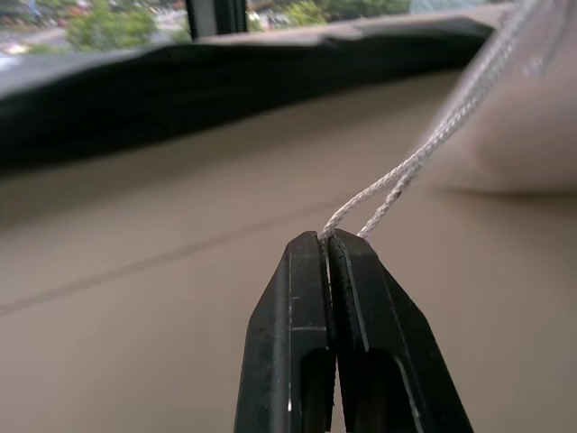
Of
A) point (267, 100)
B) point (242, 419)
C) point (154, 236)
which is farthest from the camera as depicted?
point (267, 100)

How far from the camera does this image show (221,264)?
6.41 inches

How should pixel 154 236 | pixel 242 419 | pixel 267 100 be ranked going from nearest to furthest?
pixel 242 419 → pixel 154 236 → pixel 267 100

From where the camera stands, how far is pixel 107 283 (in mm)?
154

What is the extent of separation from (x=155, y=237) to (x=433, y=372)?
15.0 centimetres

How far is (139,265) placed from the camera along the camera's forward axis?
162 millimetres

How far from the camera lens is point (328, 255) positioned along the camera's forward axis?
87mm

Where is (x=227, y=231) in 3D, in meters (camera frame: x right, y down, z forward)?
(-0.031, 0.007, 0.181)

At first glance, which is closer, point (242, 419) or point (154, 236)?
point (242, 419)

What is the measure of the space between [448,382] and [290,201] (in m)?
0.151

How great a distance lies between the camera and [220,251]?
17.0 cm

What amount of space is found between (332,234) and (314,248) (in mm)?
11

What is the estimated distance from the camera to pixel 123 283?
0.505 feet

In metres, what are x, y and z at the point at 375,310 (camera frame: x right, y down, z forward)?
(0.016, 0.017, 0.064)

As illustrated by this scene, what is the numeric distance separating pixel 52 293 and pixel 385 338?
5.77 inches

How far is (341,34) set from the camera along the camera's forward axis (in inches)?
12.33

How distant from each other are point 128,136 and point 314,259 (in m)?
0.224

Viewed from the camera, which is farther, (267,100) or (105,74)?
(267,100)

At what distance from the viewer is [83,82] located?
216 mm

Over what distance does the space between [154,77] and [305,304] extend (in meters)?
0.229

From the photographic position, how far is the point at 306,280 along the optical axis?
69 mm

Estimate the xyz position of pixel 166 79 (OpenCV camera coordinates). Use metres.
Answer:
(-0.085, -0.097, 0.247)
